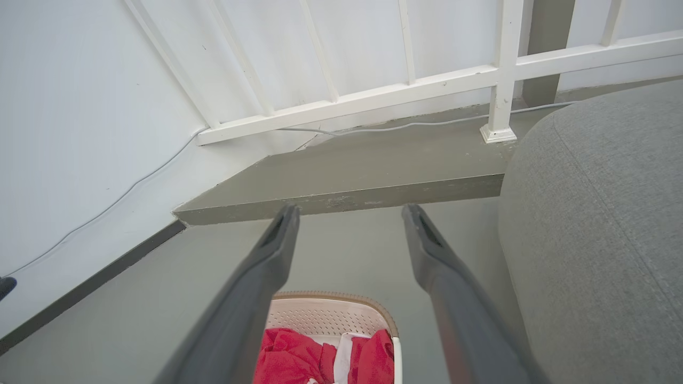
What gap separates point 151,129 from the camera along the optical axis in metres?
0.722

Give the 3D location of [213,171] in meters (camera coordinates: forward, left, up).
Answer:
(0.875, 0.436, 0.064)

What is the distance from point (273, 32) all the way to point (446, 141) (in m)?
0.611

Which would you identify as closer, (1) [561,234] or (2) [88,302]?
(1) [561,234]

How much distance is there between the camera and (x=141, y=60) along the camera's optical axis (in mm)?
645

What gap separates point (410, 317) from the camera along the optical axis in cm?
48.2

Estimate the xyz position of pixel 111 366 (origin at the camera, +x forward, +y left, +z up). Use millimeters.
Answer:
(586, 548, -417)

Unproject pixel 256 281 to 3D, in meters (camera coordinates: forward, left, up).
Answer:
(0.073, 0.024, -0.026)

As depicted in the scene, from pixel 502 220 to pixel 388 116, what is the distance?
57.1 centimetres

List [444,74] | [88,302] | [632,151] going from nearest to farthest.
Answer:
[632,151] → [444,74] → [88,302]

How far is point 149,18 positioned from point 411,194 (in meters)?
0.755

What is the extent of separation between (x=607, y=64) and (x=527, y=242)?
49.6cm

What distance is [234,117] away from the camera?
2.750 feet

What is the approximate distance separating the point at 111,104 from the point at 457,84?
0.857m

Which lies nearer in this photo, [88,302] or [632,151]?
[632,151]

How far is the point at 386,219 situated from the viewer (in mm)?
666

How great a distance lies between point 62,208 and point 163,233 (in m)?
0.265

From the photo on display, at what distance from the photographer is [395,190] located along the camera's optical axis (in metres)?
0.656

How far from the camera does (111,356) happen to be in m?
0.604

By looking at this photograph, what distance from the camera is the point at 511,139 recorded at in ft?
2.119

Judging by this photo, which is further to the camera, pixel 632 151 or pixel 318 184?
pixel 318 184

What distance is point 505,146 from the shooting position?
635 mm

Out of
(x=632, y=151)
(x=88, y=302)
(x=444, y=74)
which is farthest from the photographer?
(x=88, y=302)
